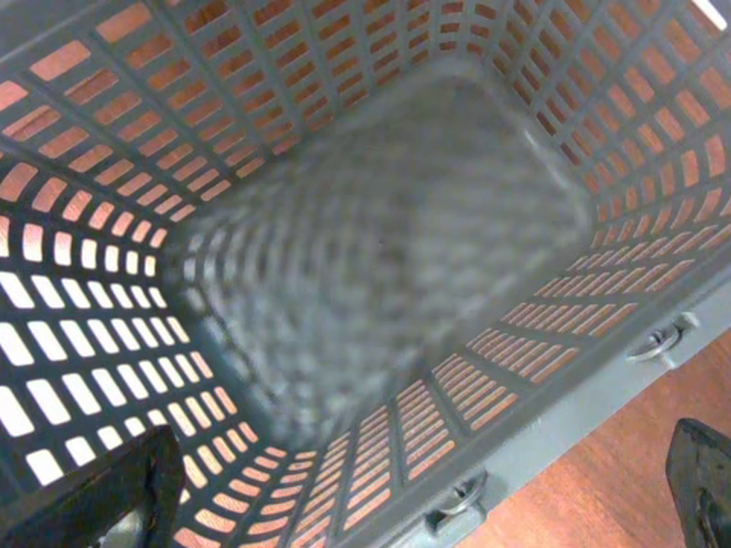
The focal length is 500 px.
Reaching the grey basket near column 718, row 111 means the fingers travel 16.8 centimetres to the right, 3.2 centimetres up and 22.8 centimetres forward.
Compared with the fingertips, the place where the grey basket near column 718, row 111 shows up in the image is higher.
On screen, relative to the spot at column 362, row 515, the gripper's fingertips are higher.
